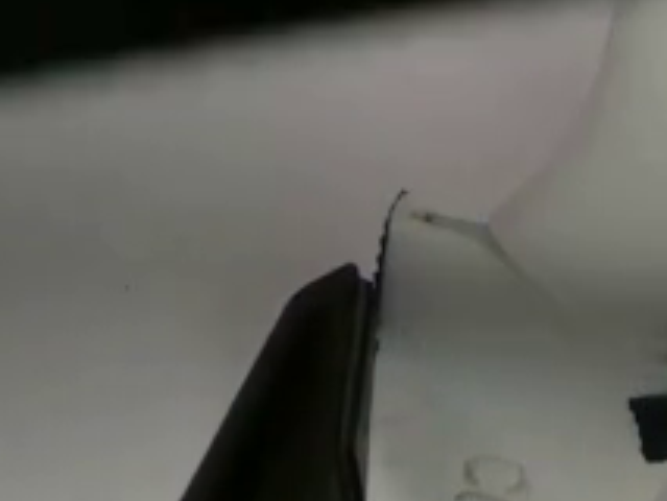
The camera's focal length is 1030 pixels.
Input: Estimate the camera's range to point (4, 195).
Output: Depth: 29.1 centimeters.
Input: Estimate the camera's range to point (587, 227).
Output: Depth: 11.0 centimeters.
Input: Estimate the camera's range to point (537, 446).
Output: Depth: 12.9 centimeters.
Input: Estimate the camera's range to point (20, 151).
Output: Depth: 29.3 centimeters.
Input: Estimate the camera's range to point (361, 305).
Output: Depth: 12.2 centimeters.
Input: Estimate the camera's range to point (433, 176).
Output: Depth: 27.8 centimeters.
